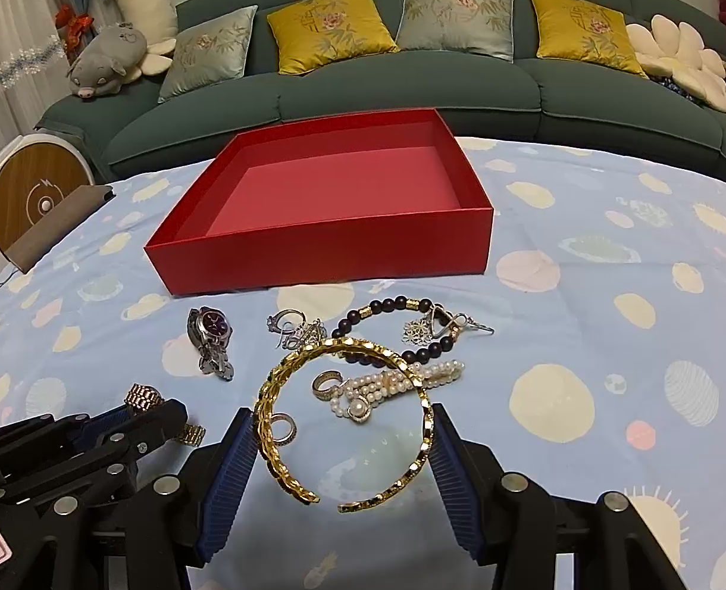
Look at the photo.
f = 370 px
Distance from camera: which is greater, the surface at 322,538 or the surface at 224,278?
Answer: The surface at 224,278.
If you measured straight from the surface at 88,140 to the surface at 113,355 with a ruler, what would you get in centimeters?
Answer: ~128.0cm.
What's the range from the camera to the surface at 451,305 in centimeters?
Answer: ~22.3cm.
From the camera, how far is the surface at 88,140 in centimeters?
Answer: ~98.4cm.
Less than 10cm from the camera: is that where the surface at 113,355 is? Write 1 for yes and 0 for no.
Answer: 0
